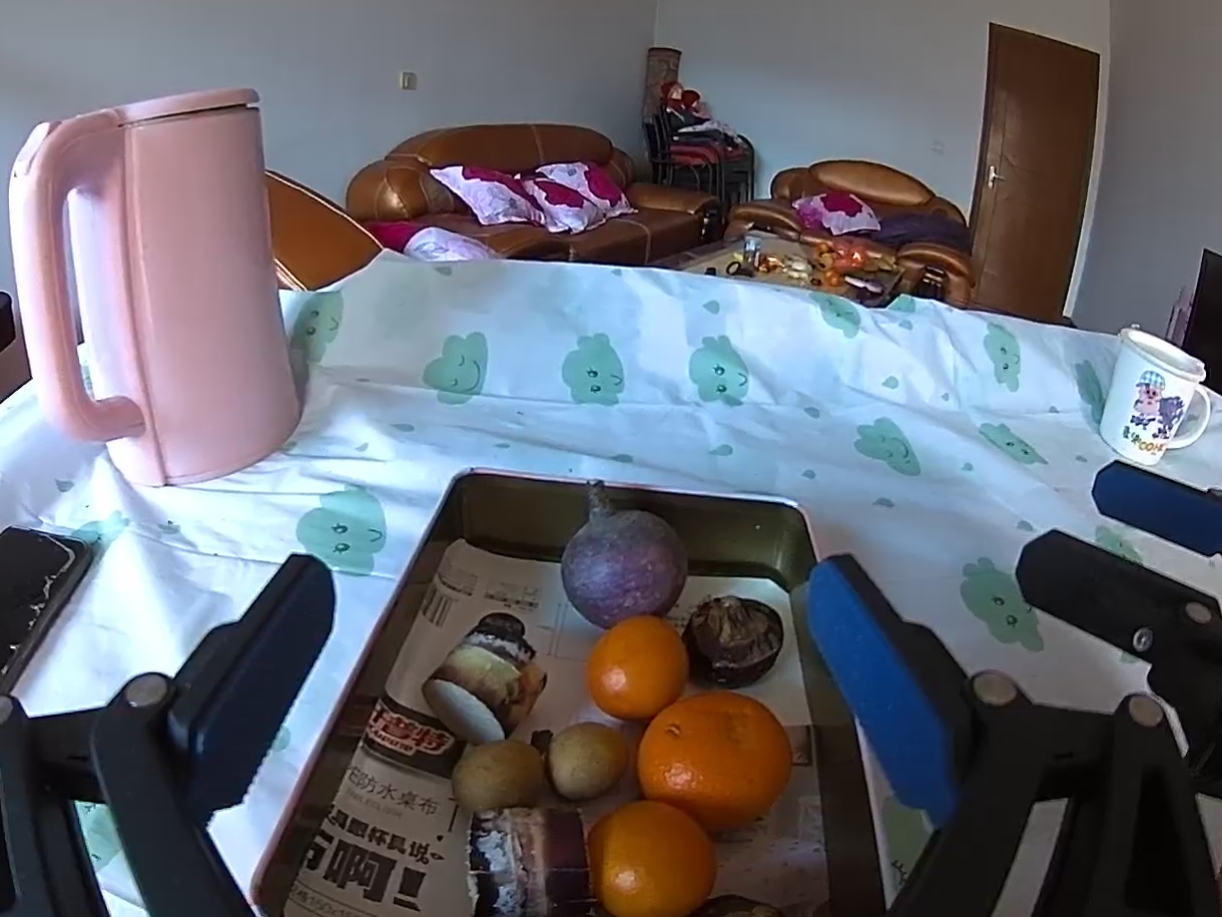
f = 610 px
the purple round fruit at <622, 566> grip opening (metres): 0.046
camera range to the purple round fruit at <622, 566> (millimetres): 215
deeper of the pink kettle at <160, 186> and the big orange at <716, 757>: pink kettle
